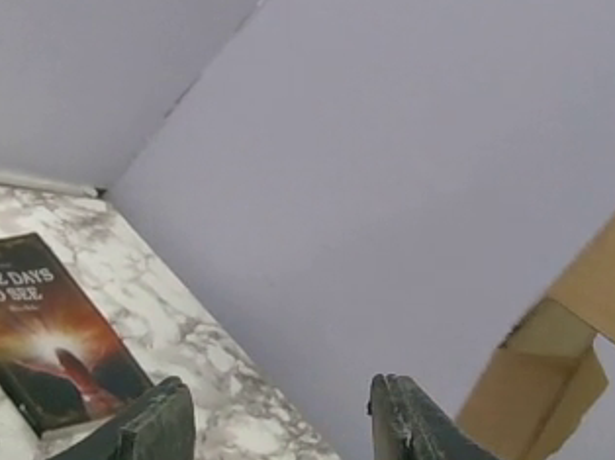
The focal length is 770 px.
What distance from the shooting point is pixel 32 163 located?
0.900 m

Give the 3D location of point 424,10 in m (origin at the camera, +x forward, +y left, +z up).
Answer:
(0.940, -0.139, 0.260)

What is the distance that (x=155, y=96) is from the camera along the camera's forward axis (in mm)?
990

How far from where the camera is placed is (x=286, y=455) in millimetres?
808

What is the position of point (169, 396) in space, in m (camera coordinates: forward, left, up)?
(0.129, 0.023, -0.028)

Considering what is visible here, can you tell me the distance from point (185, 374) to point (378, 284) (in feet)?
0.907

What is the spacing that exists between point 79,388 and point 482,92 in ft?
1.866

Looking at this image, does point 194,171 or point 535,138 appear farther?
point 194,171

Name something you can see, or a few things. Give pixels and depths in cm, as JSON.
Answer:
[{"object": "dark-covered paperback book", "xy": [22, 322], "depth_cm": 62.8}]

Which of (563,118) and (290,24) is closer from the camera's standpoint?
(563,118)

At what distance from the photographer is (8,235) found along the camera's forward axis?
75.2cm

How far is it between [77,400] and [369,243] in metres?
0.450

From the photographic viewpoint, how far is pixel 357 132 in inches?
37.78

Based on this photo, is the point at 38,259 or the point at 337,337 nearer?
the point at 38,259

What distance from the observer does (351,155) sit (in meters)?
0.960

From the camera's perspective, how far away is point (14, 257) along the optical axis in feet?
2.276

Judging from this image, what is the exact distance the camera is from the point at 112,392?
24.89 inches

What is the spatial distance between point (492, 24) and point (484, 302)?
0.324m
